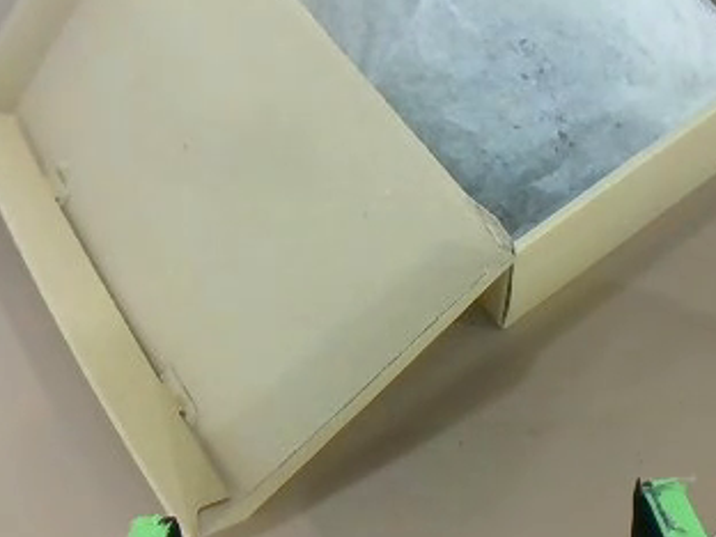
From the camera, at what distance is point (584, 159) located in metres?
0.42

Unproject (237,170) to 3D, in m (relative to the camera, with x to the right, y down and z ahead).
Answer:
(-0.063, -0.051, 0.430)

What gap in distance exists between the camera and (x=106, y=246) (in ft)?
1.63

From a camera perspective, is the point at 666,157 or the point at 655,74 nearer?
the point at 666,157

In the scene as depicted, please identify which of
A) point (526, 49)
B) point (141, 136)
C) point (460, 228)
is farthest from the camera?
point (141, 136)

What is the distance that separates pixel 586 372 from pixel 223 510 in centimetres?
21.0

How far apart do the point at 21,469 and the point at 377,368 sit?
239 mm

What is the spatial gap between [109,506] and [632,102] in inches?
14.38

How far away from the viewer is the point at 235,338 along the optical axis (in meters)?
0.44

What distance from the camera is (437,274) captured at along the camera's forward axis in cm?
36.5

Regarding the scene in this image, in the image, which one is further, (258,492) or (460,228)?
(258,492)

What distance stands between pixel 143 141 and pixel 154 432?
168mm

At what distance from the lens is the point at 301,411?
1.365 feet

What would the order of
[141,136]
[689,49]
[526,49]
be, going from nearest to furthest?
[689,49], [526,49], [141,136]

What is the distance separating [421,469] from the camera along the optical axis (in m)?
0.44

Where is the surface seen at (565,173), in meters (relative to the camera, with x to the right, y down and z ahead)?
(0.110, -0.051, 0.428)

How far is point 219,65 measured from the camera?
43.6 centimetres

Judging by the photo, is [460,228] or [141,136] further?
[141,136]

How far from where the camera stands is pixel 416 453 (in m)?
0.44

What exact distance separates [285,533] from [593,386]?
186 millimetres

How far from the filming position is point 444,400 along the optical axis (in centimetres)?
44.8

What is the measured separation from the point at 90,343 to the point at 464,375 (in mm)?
210

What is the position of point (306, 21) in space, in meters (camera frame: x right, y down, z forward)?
(-0.027, -0.123, 0.403)
